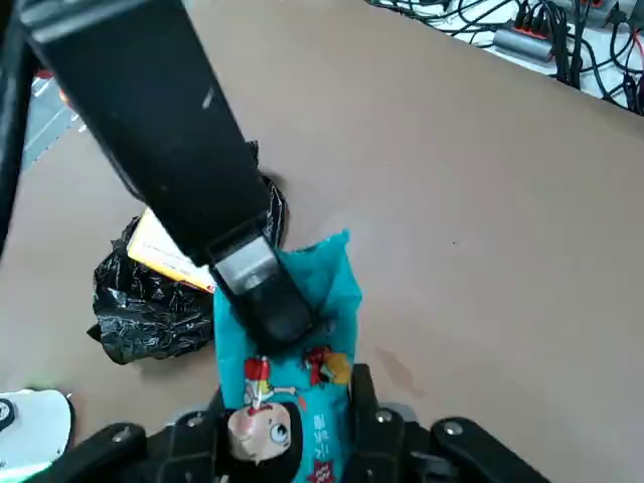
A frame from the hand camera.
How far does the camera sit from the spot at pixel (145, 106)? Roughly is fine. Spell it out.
four inches
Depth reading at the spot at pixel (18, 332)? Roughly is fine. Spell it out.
thirty-one inches
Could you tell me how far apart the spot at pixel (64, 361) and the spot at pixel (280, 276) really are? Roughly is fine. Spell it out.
thirty-one inches
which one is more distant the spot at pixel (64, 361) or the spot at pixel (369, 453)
the spot at pixel (64, 361)
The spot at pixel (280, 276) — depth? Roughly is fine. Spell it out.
five inches
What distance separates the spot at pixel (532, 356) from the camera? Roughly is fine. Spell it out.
nineteen inches
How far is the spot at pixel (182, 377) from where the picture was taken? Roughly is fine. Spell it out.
twenty-five inches
